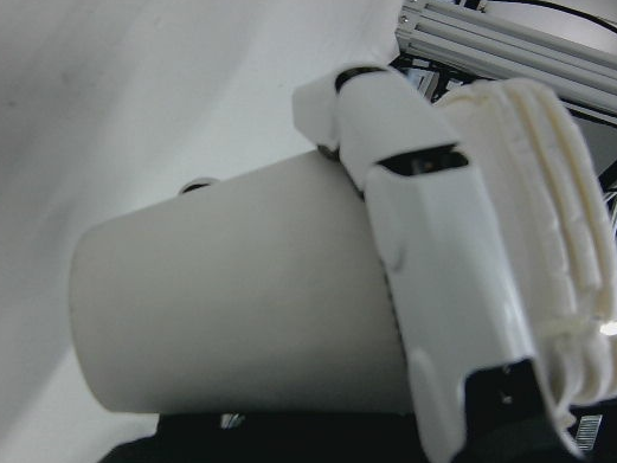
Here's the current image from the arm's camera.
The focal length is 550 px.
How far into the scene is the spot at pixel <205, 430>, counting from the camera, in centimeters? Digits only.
9
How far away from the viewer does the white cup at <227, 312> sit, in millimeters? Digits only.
99
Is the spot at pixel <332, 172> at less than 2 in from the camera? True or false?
False.
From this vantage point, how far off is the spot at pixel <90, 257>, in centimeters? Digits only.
12
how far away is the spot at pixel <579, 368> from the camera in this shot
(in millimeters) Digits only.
82
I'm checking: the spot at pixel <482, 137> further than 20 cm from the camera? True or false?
False.
